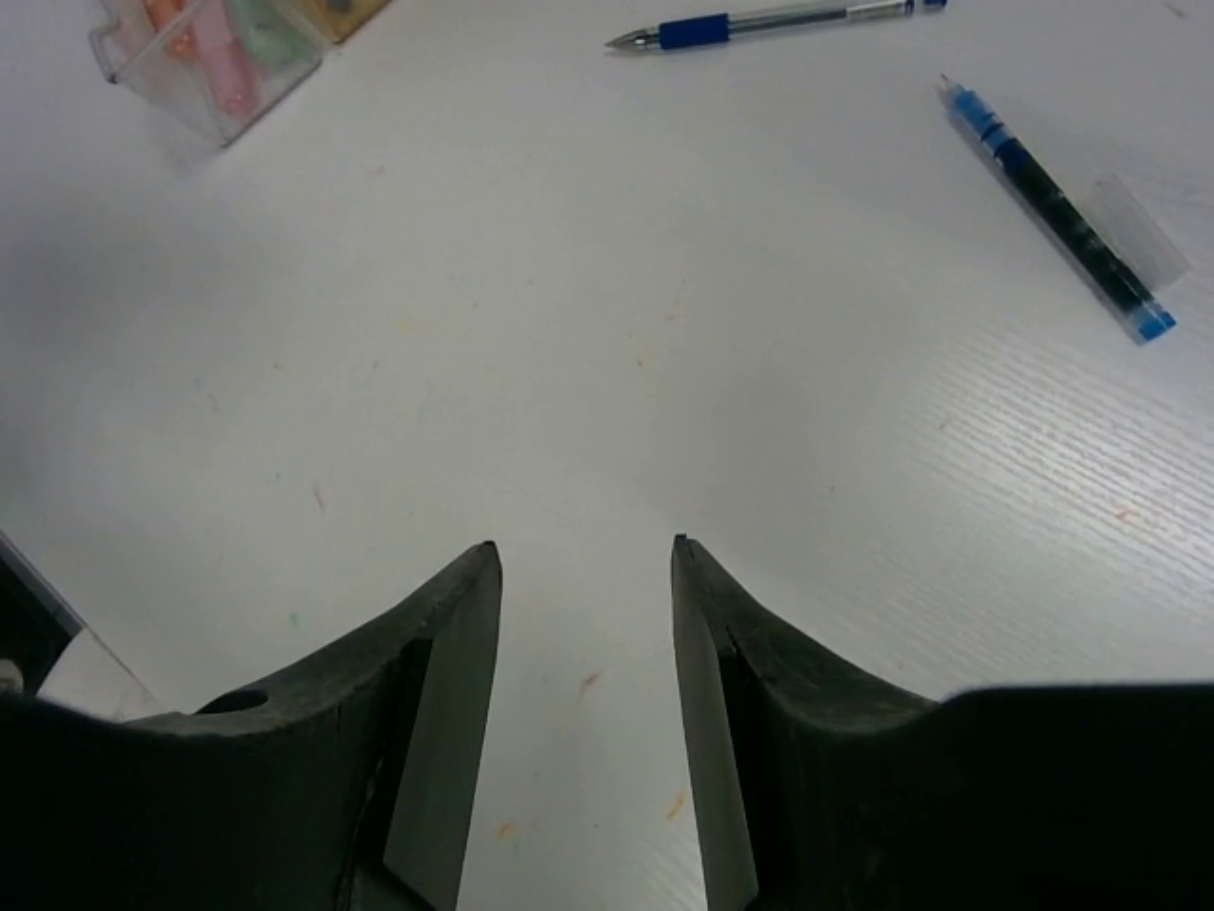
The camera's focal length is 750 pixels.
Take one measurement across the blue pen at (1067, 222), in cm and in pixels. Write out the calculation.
True size ≈ 12.0 cm
Edges: (950, 80), (1160, 335)
Size in the image = √((1160 − 950)² + (335 − 80)²) = 330 px
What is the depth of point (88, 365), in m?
0.396
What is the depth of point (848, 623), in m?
0.259
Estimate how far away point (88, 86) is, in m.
0.435
